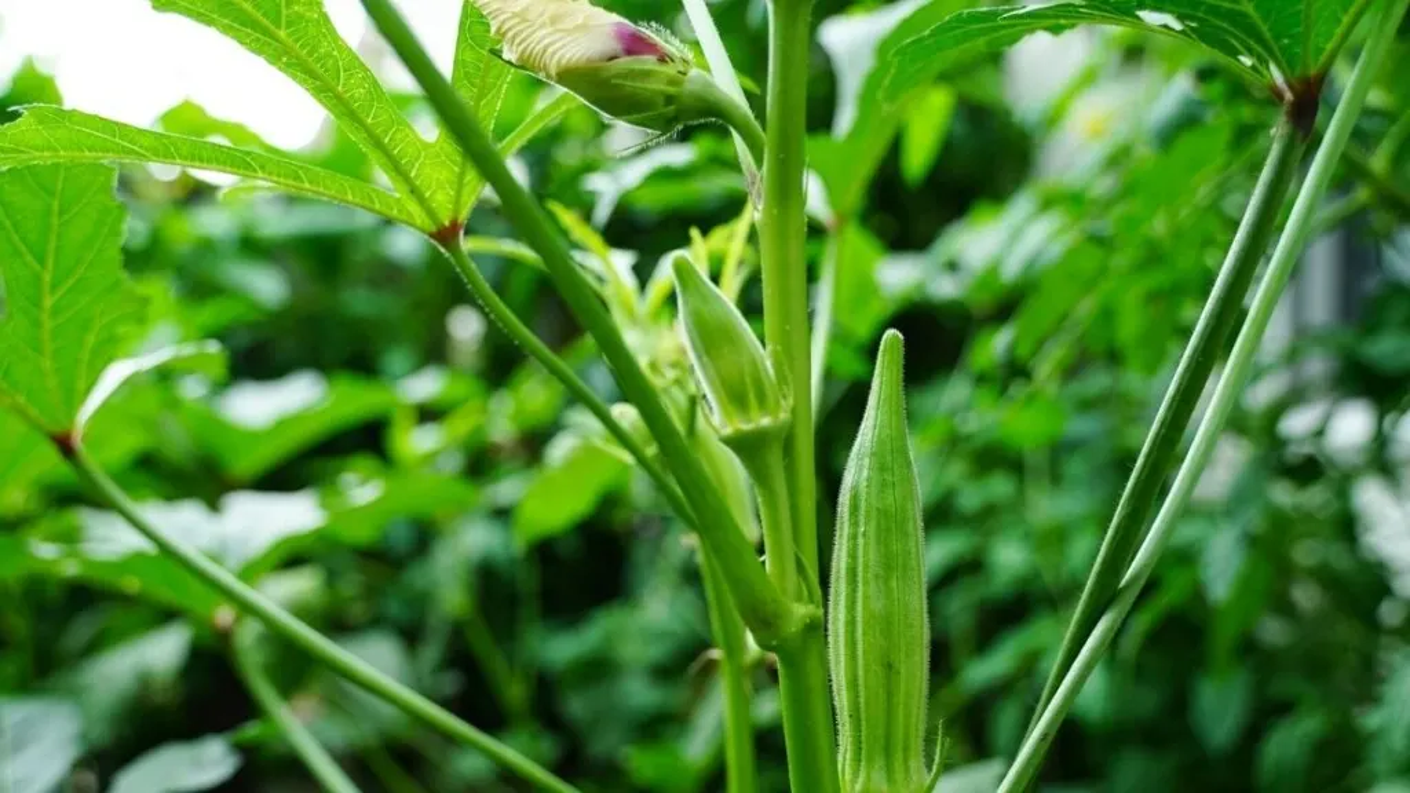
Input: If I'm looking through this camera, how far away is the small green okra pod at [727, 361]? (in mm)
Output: 368 millimetres
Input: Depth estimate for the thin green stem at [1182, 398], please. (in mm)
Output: 369 millimetres
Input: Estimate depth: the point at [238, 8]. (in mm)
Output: 370 millimetres
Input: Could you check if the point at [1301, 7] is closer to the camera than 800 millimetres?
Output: Yes
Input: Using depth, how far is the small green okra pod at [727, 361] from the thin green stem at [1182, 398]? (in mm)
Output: 98 millimetres
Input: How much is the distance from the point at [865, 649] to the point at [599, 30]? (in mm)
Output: 144 millimetres
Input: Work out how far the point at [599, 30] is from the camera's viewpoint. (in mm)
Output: 343 millimetres
